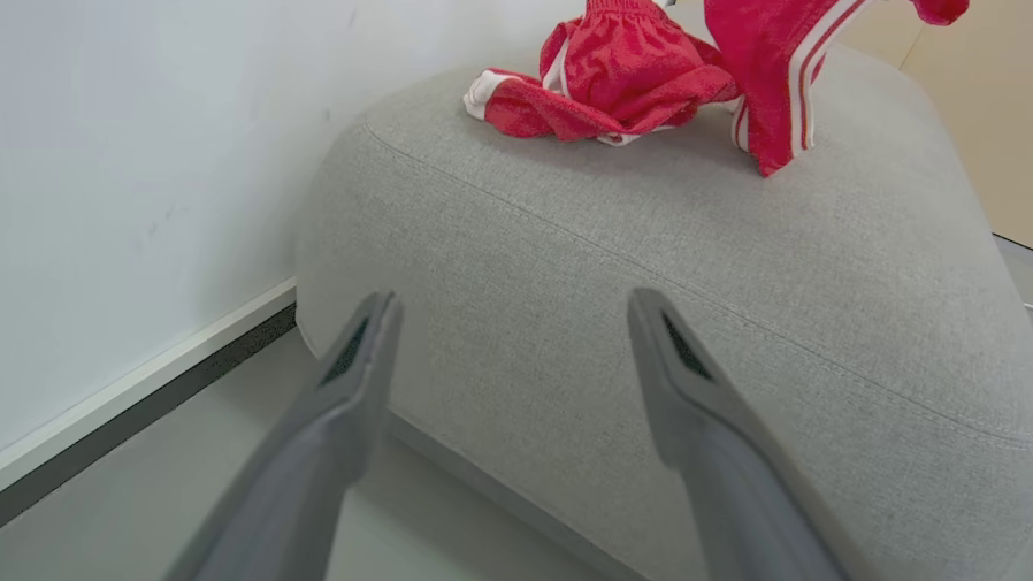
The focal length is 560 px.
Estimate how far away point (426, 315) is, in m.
0.409
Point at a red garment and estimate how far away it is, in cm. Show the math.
Location: (632, 73)
Edges: (501, 129), (687, 34)
Size in pixels = sqrt((687 - 501)^2 + (129 - 34)^2) = 209 px
True size ≈ 14.3 cm
Depth = focal length * true size / size in pixels = 560 * 14.3 / 209 = 38.3 cm
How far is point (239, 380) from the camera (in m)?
0.598
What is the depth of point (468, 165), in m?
0.396
